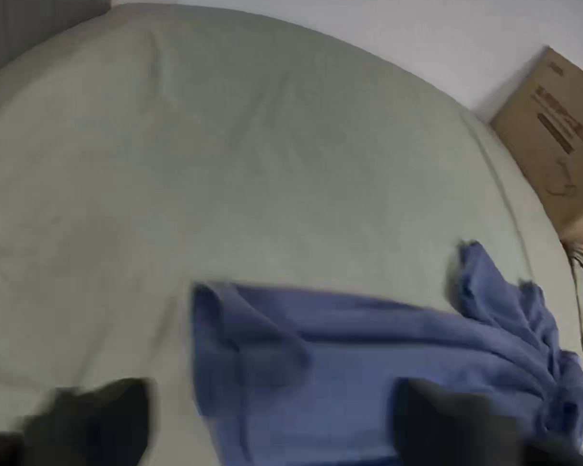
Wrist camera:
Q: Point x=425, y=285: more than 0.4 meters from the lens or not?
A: No.
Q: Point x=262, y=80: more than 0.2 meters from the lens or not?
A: Yes.
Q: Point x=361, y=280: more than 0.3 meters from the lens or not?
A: No.
